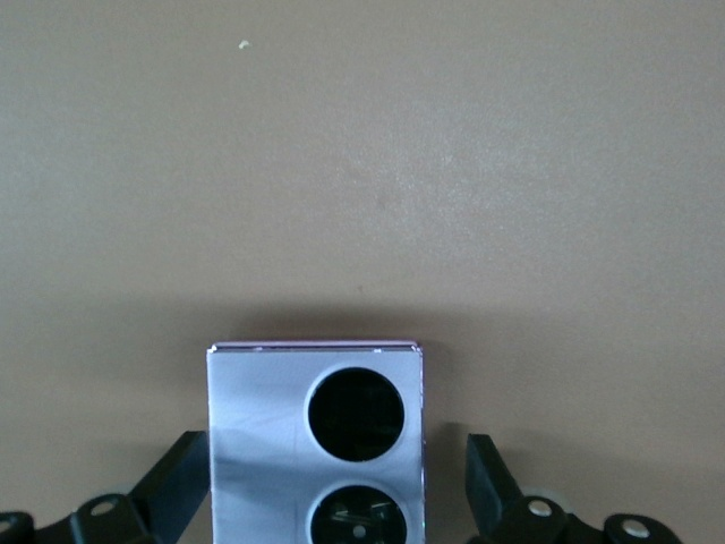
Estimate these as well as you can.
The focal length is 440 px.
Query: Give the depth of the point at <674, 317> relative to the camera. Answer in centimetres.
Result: 15 centimetres
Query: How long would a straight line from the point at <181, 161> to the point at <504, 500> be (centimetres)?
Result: 15 centimetres
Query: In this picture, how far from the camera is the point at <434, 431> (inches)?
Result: 6 inches
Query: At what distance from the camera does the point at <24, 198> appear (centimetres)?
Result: 16 centimetres
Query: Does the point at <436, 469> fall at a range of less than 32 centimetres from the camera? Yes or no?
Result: yes
